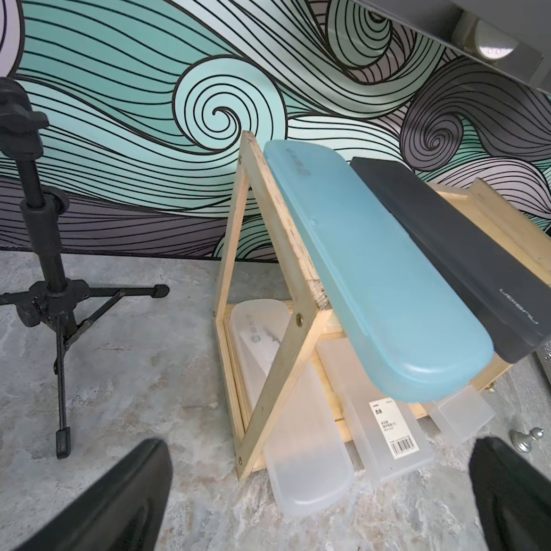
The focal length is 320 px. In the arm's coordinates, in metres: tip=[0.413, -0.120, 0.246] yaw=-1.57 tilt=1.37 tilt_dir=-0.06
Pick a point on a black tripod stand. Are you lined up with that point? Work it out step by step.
Black tripod stand: pixel (54, 298)
Spot straight below the gripper: below the picture
Gap right in the picture: about -0.190 m
Gap up in the picture: about 0.154 m
Picture right, in the arm's axes = (cos(yaw), sin(yaw)) = (cos(-1.57), sin(-1.57)) = (0.001, -1.000)
Picture up, in the arm's axes = (-sin(yaw), cos(yaw)) = (1.000, 0.001)
Move = gap right * picture right + gap up * picture up = -0.190 * (0.001, -1.000) + 0.154 * (1.000, 0.001) = (0.154, 0.190) m
Target = tip + move = (0.413, -0.120) + (0.154, 0.190) = (0.567, 0.070) m
Length of the move = sqrt(0.154^2 + 0.190^2) = 0.245 m
Lined up (within 0.02 m)? 0.245 >= 0.02, so no
